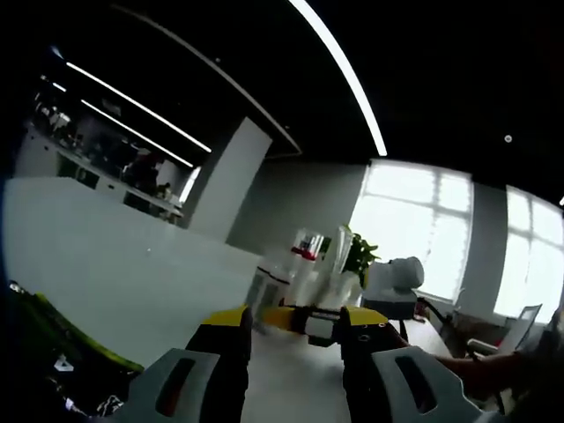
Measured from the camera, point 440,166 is 76.8 in away.
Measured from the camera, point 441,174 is 75.6 in away.
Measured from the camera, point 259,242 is 132.1 in away.
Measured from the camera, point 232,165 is 105.8 in away.
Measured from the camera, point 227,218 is 111.0 in away.
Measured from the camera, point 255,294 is 10.1 in away.
